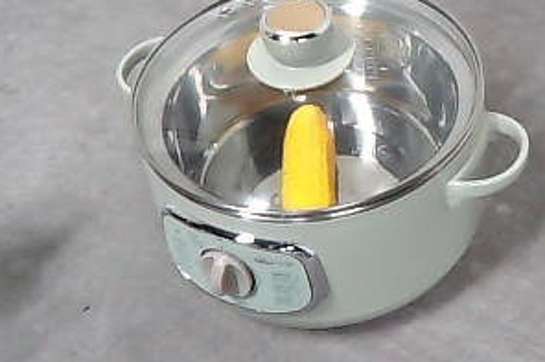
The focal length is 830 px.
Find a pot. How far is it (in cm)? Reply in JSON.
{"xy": [332, 241], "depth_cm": 50.6}
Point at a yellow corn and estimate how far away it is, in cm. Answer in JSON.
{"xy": [308, 158], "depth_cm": 59.9}
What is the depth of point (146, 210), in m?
0.692
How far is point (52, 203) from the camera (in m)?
0.706
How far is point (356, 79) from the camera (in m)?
0.621
